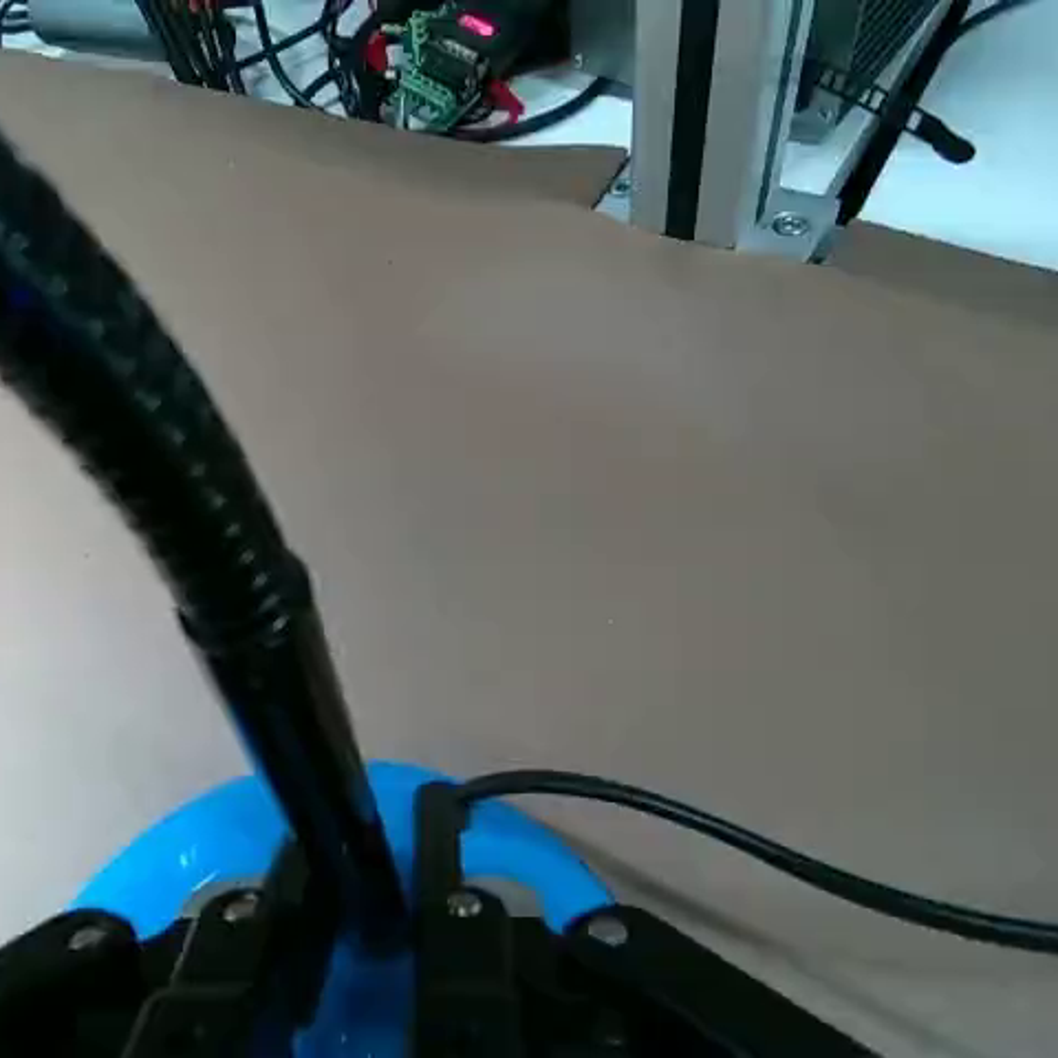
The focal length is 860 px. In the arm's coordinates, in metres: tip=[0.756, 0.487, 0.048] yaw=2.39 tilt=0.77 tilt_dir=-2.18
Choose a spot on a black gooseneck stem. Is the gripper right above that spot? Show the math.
Black gooseneck stem: at (153, 477)
Spot straight below the gripper: (403, 860)
Gap right in the image ≈ 0.008 m, after correcting for the viewing angle (in raw pixels, the point is left of the landing spot)
Gap up in the image ≈ -0.014 m, after correcting for the viewing angle (in raw pixels, the point is above the landing spot)
Image right, in the arm's axes = (cos(yaw), sin(yaw)) = (cos(2.39), sin(2.39)) = (-0.731, 0.683)
Image up, in the arm's axes = (-sin(yaw), cos(yaw)) = (-0.683, -0.731)
Move = gap right * image right + gap up * image up = 0.008 * (-0.731, 0.683) + (-0.014) * (-0.683, -0.731) = (0.004, 0.016) m
New position = tip + move = (0.756, 0.487) + (0.004, 0.016) = (0.760, 0.503) m
Length of the move = sqrt(0.004^2 + 0.016^2) = 0.016 m
Lined up (within 0.02 m)? 0.016 < 0.02, so yes
